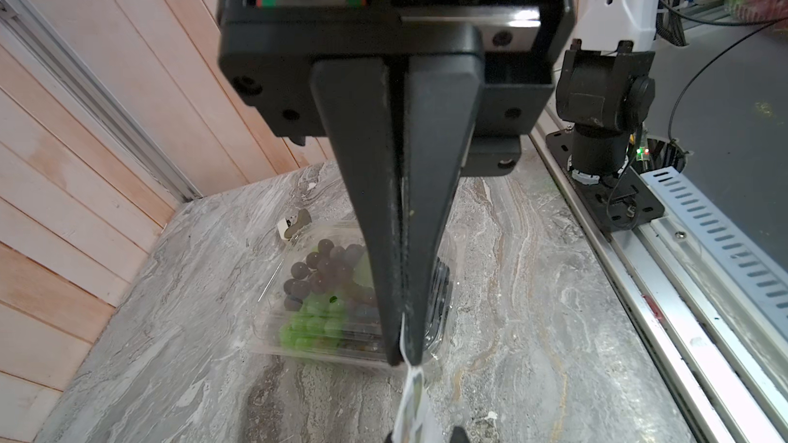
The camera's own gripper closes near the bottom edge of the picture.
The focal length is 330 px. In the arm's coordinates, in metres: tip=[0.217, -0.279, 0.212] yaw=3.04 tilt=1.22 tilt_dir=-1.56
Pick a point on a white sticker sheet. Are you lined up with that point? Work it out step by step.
White sticker sheet: at (412, 412)
Spot straight below the gripper: (426, 442)
Offset right in the picture ~ 0.002 m
Offset up in the picture ~ 0.002 m
Picture right, in the arm's axes = (cos(yaw), sin(yaw)) = (cos(3.04), sin(3.04)) = (-0.995, 0.101)
Picture up, in the arm's axes = (-sin(yaw), cos(yaw)) = (-0.101, -0.995)
Move = offset right * picture right + offset up * picture up = 0.002 * (-0.995, 0.101) + 0.002 * (-0.101, -0.995) = (-0.002, -0.002) m
Target = tip + move = (0.217, -0.279) + (-0.002, -0.002) = (0.215, -0.281) m
Length of the move = sqrt((-0.002)**2 + (-0.002)**2) = 0.003 m
Lined up (within 0.02 m)? 0.003 < 0.02, so yes
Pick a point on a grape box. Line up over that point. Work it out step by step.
Grape box: at (321, 303)
Spot straight below the gripper: (426, 442)
Offset right in the picture ~ -0.146 m
Offset up in the picture ~ 0.159 m
Picture right, in the arm's axes = (cos(yaw), sin(yaw)) = (cos(3.04), sin(3.04)) = (-0.995, 0.101)
Picture up, in the arm's axes = (-sin(yaw), cos(yaw)) = (-0.101, -0.995)
Move = offset right * picture right + offset up * picture up = -0.146 * (-0.995, 0.101) + 0.159 * (-0.101, -0.995) = (0.129, -0.173) m
Target = tip + move = (0.217, -0.279) + (0.129, -0.173) = (0.346, -0.452) m
Length of the move = sqrt(0.129**2 + (-0.173)**2) = 0.216 m
Lined up before the move (within 0.02 m)? 0.216 >= 0.02, so no
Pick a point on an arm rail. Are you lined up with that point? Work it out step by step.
Arm rail: at (673, 271)
Spot straight below the gripper: (426, 442)
Offset right in the picture ~ 0.190 m
Offset up in the picture ~ 0.174 m
Picture right, in the arm's axes = (cos(yaw), sin(yaw)) = (cos(3.04), sin(3.04)) = (-0.995, 0.101)
Picture up, in the arm's axes = (-sin(yaw), cos(yaw)) = (-0.101, -0.995)
Move = offset right * picture right + offset up * picture up = 0.190 * (-0.995, 0.101) + 0.174 * (-0.101, -0.995) = (-0.207, -0.154) m
Target = tip + move = (0.217, -0.279) + (-0.207, -0.154) = (0.010, -0.433) m
Length of the move = sqrt((-0.207)**2 + (-0.154)**2) = 0.258 m
Lined up (within 0.02 m)? 0.258 >= 0.02, so no
